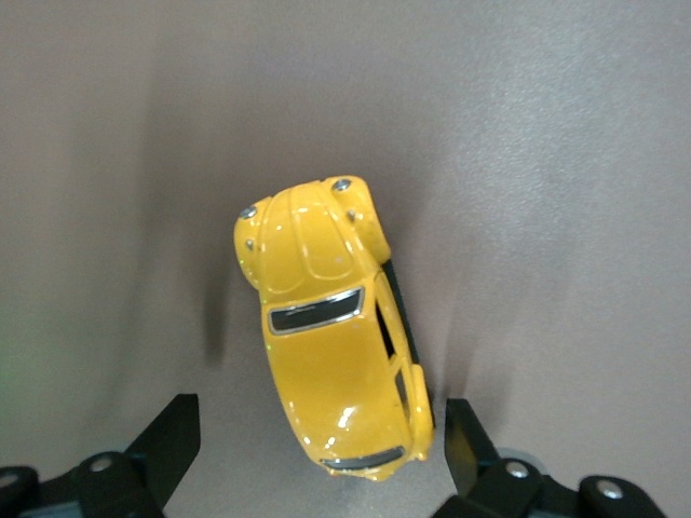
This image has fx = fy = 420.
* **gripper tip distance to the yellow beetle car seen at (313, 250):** 7.6cm
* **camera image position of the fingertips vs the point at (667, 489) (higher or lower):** higher
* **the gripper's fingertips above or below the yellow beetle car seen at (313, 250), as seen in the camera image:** below
